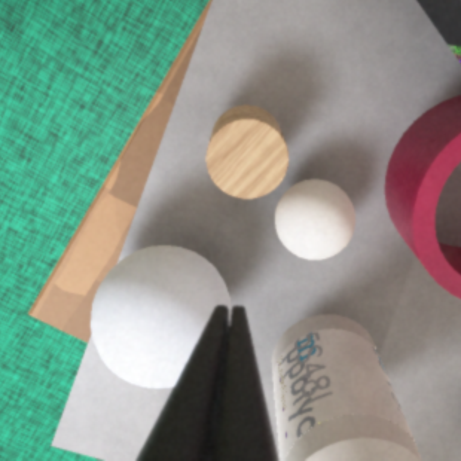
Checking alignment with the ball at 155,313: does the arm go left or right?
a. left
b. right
a
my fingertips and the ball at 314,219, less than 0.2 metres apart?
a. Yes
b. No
a
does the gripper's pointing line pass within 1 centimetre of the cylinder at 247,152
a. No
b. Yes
a
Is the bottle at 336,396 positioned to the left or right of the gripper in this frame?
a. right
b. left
a
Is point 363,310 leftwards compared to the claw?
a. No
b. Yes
a
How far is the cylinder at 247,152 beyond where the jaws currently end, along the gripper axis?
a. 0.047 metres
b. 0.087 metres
b
